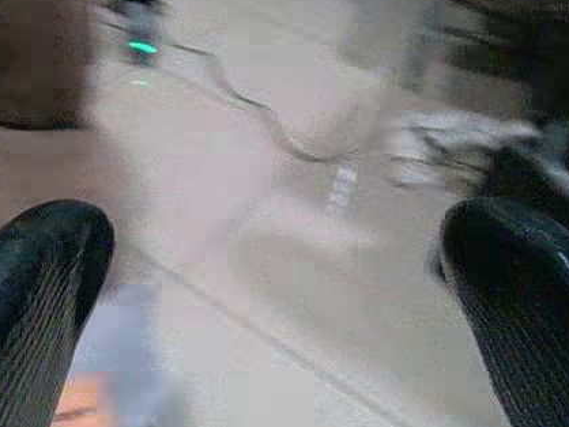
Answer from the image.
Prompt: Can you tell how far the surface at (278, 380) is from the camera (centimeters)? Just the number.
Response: 90.0

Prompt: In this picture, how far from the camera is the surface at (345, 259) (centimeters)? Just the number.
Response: 111.8

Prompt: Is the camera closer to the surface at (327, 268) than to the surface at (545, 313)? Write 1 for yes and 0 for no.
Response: 0

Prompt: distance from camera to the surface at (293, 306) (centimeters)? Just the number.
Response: 100.6

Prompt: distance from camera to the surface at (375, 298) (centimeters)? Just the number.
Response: 106.0

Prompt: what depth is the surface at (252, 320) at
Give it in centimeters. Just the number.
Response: 96.8

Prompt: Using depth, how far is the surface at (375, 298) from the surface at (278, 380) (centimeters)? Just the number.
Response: 26.2

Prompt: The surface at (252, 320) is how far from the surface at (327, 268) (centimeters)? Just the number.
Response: 19.9

